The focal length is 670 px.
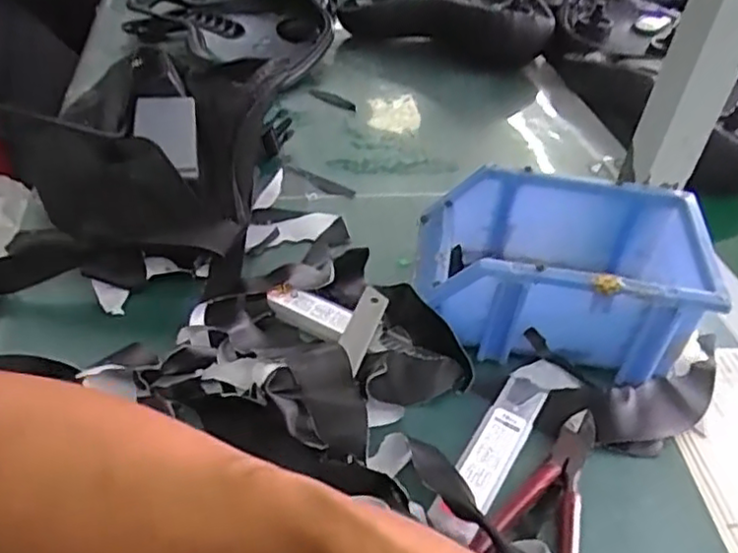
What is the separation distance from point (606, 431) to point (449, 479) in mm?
109

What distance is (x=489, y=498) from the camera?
13.41 inches

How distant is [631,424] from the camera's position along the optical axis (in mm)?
393

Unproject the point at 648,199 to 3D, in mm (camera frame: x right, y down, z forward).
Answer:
(193, -53, 471)

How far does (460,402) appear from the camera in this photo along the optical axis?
40.4 cm

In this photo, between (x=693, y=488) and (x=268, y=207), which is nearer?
(x=693, y=488)

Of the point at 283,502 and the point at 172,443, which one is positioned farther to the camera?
the point at 172,443

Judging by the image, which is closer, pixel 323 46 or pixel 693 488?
pixel 693 488

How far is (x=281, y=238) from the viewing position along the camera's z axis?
514 mm

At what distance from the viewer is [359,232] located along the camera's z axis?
57.4cm

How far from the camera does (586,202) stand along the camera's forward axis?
0.48 metres

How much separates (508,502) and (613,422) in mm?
90

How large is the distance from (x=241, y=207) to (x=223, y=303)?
68 mm

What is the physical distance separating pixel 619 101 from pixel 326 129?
0.35m

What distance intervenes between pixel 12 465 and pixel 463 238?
14.14 inches

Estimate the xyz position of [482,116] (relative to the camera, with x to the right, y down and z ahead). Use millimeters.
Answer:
(142, -201, 855)

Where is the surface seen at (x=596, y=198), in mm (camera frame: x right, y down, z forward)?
(160, -55, 478)

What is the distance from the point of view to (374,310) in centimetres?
44.8

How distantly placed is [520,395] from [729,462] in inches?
4.88

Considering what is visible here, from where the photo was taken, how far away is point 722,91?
54.0 cm

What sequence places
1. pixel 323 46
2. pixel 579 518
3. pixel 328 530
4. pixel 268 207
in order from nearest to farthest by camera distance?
pixel 328 530
pixel 579 518
pixel 268 207
pixel 323 46

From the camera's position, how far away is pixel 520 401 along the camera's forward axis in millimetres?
390

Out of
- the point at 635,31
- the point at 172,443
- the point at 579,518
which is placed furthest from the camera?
the point at 635,31
